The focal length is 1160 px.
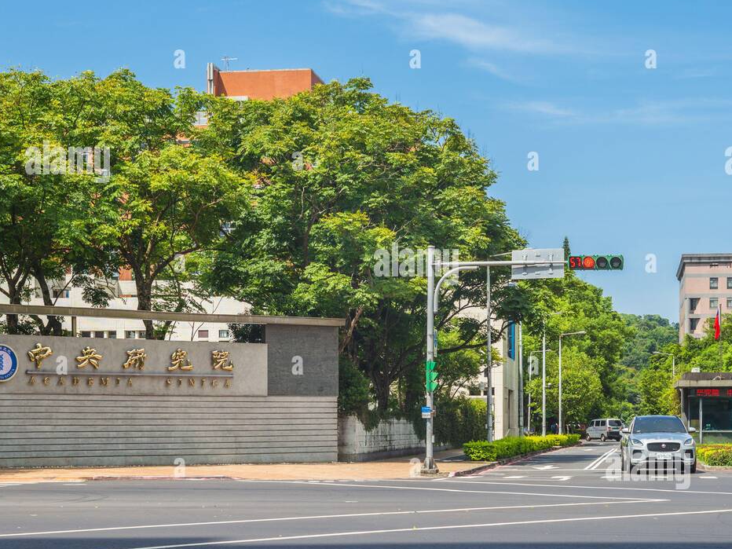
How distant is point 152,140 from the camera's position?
42812 millimetres

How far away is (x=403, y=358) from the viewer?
5156 cm

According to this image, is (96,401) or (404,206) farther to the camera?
(404,206)

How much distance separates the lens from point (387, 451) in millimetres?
48694

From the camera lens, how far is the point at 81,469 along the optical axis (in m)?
35.8

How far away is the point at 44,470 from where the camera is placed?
1351 inches

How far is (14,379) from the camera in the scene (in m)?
35.4

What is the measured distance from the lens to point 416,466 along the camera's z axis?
38.4m

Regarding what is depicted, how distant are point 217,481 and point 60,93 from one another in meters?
17.6

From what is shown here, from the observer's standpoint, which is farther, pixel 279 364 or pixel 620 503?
pixel 279 364

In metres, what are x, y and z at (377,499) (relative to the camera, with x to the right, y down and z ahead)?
(0.22, 4.43, 22.76)

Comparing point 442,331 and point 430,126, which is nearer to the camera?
point 430,126

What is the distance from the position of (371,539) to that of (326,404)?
26.8 metres

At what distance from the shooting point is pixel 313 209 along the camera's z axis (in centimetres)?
4426

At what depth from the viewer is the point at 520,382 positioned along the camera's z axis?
6767 centimetres

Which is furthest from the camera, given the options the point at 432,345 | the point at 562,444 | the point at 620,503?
the point at 562,444

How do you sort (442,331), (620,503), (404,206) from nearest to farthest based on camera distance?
(620,503) < (404,206) < (442,331)

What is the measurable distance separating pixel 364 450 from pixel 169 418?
960cm

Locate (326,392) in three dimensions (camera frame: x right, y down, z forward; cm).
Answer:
(-142, 423, 4161)

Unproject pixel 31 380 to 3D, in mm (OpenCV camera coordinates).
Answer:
(-10163, 3233, 35692)

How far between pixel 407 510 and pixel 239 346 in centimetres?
2069

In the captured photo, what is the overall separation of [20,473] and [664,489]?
17895mm

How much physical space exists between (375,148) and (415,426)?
16.8 metres
